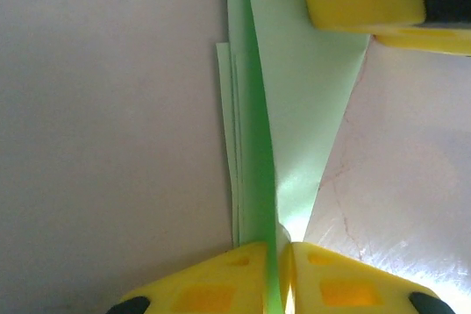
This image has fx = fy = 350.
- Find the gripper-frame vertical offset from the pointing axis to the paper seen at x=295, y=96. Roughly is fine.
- Up by 0.04 m
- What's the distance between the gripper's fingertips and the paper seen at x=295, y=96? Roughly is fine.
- Around 0.04 m
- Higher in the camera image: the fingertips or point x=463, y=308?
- The fingertips
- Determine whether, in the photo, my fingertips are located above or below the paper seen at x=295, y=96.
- Below
